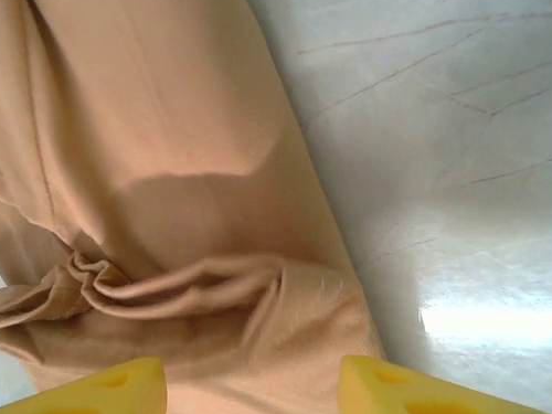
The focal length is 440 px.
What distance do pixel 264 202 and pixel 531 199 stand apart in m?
0.059

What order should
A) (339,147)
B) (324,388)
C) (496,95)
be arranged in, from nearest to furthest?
(496,95) → (339,147) → (324,388)

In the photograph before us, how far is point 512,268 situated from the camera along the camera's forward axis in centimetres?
10.2

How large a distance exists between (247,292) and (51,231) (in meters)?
0.098

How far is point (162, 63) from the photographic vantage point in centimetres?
10.7

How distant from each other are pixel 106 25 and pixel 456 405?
0.379 ft

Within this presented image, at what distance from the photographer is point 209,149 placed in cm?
11.3

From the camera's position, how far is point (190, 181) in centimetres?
12.1

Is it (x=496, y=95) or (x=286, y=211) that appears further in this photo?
(x=286, y=211)

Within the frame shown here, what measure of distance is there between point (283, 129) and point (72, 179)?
0.080 meters

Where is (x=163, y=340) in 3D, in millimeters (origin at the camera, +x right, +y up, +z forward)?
(-39, -46, 147)

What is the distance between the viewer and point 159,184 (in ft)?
0.419

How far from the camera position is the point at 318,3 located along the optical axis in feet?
0.311

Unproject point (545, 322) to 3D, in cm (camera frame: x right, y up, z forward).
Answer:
(6.3, -2.7, 10.5)

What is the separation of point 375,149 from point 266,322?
0.177 feet

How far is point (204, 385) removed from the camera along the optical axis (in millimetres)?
150

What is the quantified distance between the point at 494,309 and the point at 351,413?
0.161 ft

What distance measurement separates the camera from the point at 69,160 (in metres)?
0.138

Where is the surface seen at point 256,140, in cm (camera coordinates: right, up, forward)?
(-0.5, 1.6, 10.5)

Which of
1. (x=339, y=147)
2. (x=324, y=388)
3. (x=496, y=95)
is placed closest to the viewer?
(x=496, y=95)

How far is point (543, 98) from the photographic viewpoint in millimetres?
84

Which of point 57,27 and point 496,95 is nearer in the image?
point 496,95
